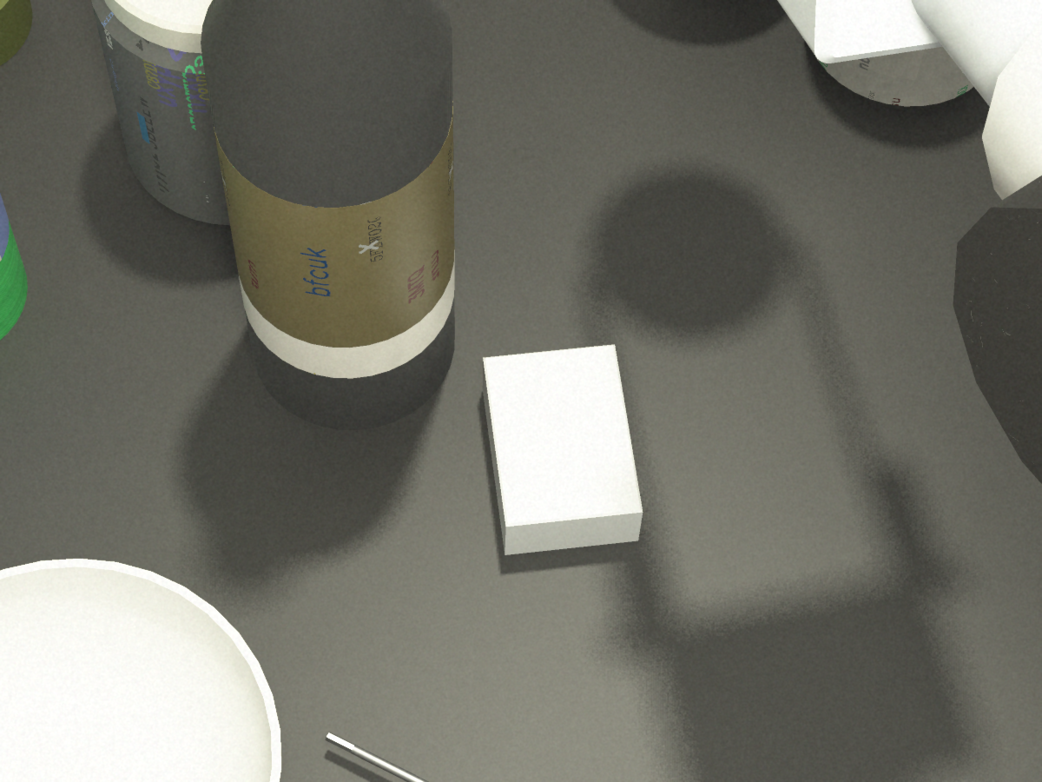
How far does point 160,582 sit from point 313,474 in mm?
90

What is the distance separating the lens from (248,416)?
84.2 centimetres

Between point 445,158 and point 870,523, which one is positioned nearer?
point 445,158

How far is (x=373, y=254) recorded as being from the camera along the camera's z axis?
73.6 centimetres

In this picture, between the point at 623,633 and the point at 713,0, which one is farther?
the point at 713,0

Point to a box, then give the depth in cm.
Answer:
[561, 449], 80.9 cm

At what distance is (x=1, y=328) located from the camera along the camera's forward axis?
0.85 m

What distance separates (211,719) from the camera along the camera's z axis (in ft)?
2.53

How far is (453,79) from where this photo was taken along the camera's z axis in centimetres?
91.5

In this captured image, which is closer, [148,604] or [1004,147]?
[1004,147]

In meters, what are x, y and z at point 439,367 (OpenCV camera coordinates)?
(-0.030, -0.008, 0.837)

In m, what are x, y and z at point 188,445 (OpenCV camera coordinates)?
(-0.121, 0.020, 0.836)

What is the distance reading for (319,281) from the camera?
29.42 inches

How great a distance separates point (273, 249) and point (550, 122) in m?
0.20

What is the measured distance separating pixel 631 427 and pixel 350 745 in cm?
16.1

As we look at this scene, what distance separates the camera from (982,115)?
91.2 centimetres

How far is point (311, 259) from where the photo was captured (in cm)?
73.6

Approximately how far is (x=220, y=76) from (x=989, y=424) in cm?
32.8
